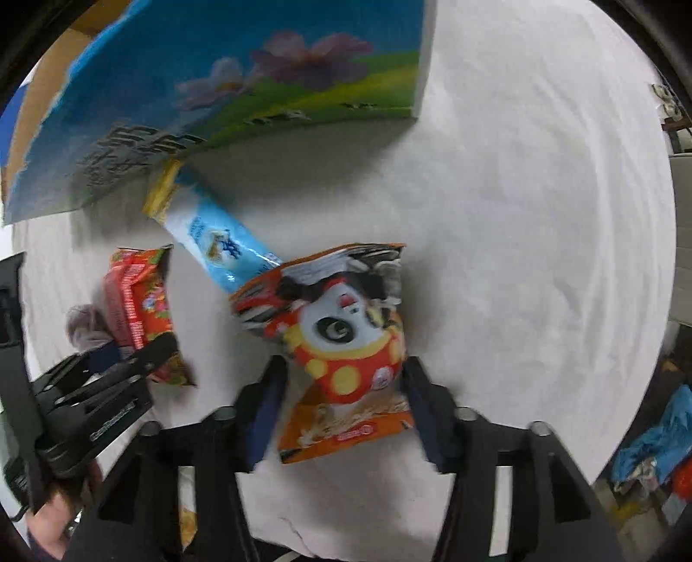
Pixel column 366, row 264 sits 98 mm from the camera.
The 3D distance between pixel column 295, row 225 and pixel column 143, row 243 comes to 141 mm.
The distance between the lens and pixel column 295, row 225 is 146 mm.
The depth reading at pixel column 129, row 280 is 149 mm.
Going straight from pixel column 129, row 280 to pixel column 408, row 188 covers 197 mm.
